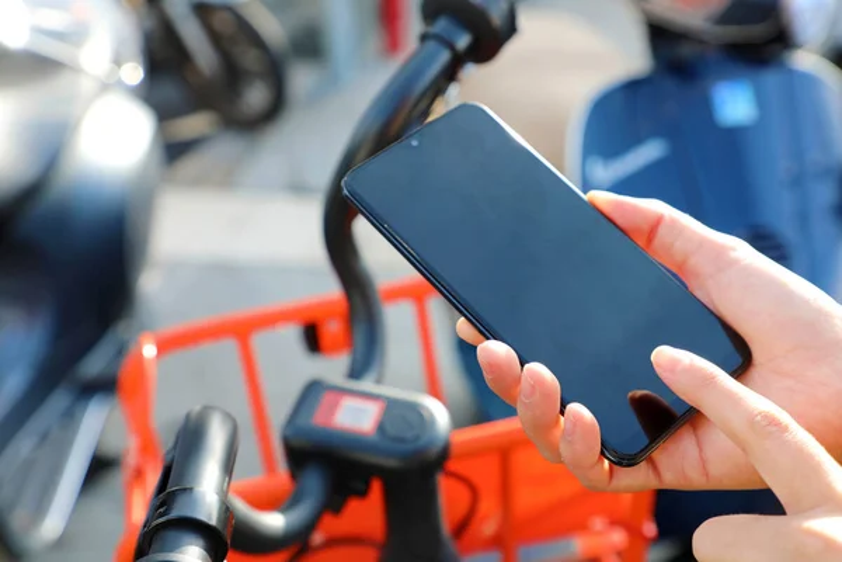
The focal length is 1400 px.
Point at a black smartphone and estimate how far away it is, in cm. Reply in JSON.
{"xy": [542, 270], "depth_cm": 54.4}
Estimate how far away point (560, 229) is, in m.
0.551
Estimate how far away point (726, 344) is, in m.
0.552
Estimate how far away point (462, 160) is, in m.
0.551
